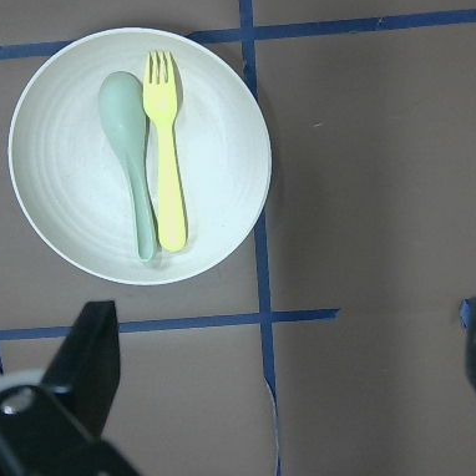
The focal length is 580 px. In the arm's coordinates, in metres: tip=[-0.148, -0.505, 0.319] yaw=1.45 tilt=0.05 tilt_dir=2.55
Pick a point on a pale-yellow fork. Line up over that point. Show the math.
Pale-yellow fork: pixel (166, 172)
Spot straight below the gripper: (264, 167)
Error right in the image ≈ -0.076 m
Error up in the image ≈ -0.004 m
Image right, in the arm's axes = (cos(yaw), sin(yaw)) = (cos(1.45), sin(1.45)) = (0.121, 0.993)
Image up, in the arm's axes = (-sin(yaw), cos(yaw)) = (-0.993, 0.121)
Move = error right * image right + error up * image up = -0.076 * (0.121, 0.993) + (-0.004) * (-0.993, 0.121) = (-0.005, -0.076) m
Goal = tip + move = (-0.148, -0.505) + (-0.005, -0.076) = (-0.153, -0.581) m
Distance to move = sqrt((-0.005)^2 + (-0.076)^2) = 0.076 m
Lined up before the move (within 0.02 m)? 0.076 >= 0.02, so no
